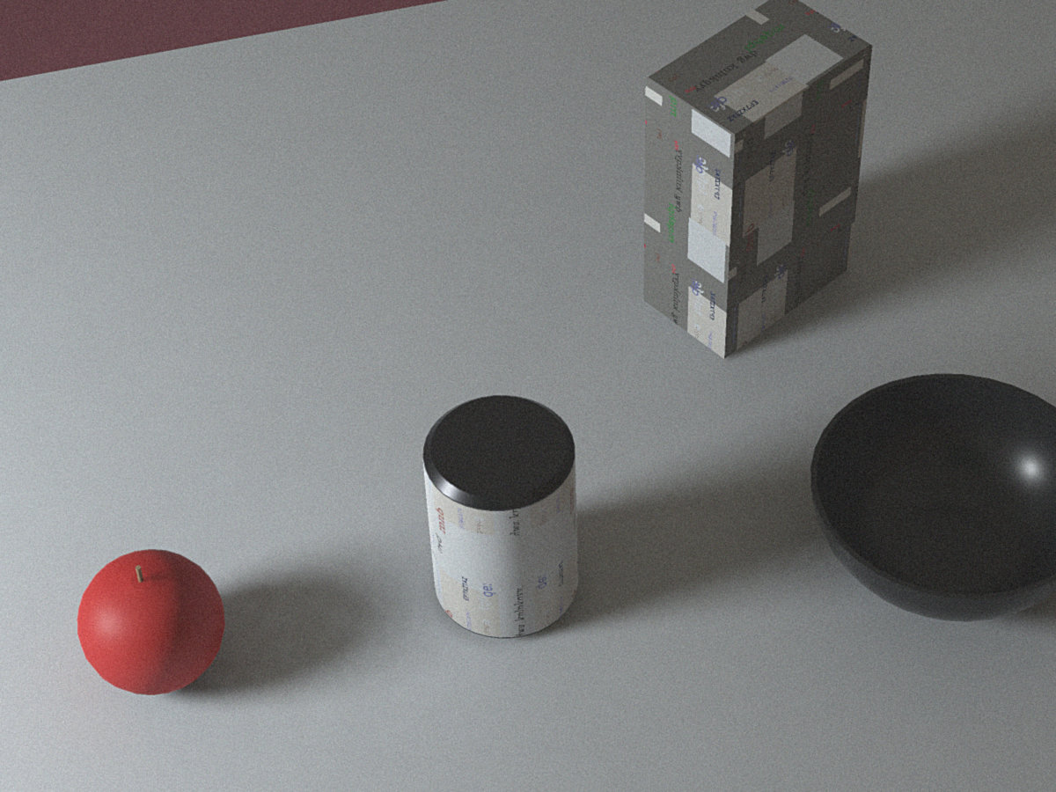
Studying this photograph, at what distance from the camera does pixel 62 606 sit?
1.216 metres

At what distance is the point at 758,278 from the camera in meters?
1.296

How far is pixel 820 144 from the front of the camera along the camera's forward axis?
1263 millimetres

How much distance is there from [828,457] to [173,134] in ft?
1.615

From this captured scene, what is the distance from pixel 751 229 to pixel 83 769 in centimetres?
44.8

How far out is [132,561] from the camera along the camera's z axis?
3.778 feet

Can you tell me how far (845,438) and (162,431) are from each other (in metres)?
0.374

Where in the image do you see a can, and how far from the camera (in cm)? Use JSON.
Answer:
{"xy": [502, 515], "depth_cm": 111.6}

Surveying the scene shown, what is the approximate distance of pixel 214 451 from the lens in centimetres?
128.5

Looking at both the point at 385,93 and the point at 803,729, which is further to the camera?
the point at 385,93

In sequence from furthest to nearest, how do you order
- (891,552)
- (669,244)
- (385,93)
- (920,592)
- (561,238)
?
(385,93) → (561,238) → (669,244) → (891,552) → (920,592)

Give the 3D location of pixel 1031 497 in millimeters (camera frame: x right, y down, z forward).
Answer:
(263, 53, 1228)

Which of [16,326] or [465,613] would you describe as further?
[16,326]

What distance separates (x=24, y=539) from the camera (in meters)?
1.247

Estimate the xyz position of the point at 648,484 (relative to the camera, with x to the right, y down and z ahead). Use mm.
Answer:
(64, 47, 1260)

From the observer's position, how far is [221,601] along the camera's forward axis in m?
1.166

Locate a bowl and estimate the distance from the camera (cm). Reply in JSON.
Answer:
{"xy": [942, 495], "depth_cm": 124.3}

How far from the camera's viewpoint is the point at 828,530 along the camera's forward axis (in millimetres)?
1163

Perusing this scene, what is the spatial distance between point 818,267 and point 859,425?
0.141m
